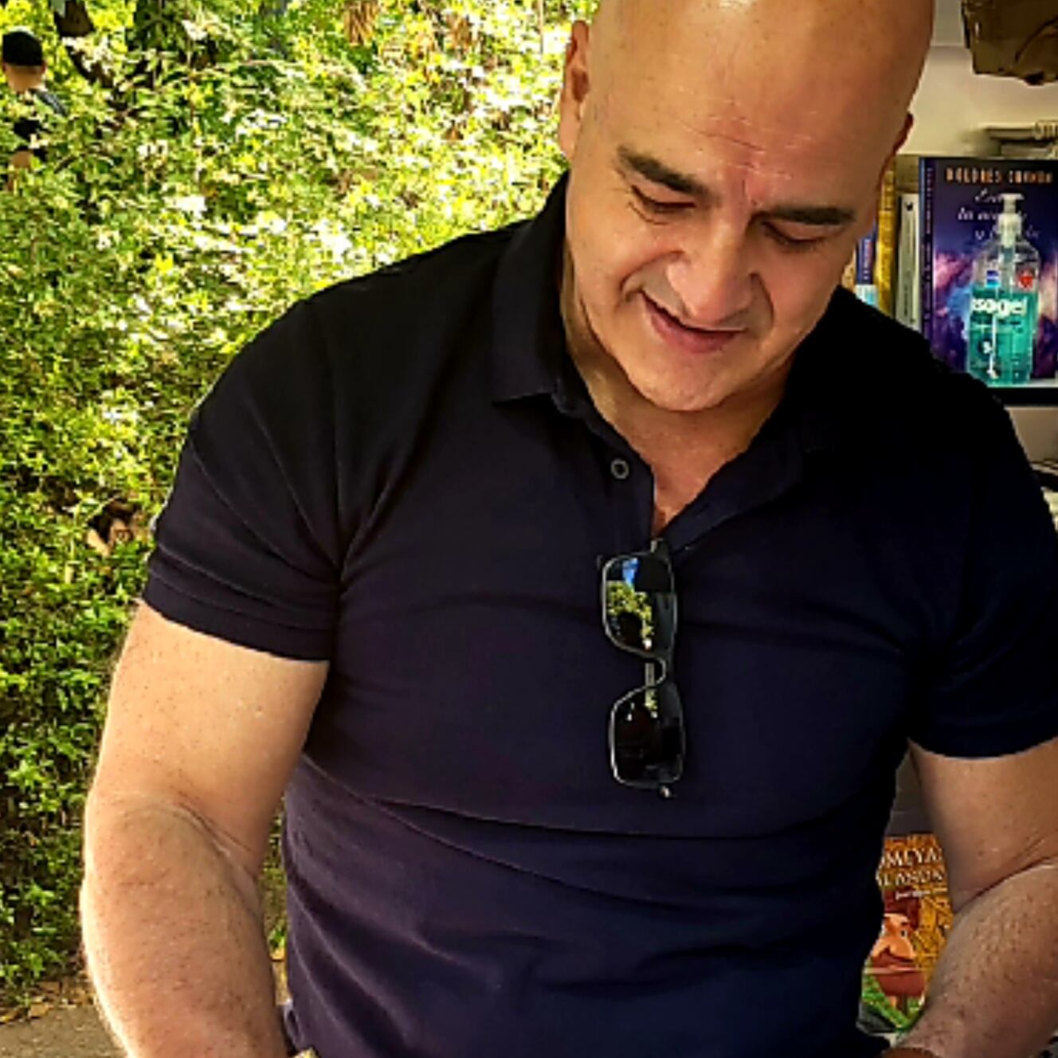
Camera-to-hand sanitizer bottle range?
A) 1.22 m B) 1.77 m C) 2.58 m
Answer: B
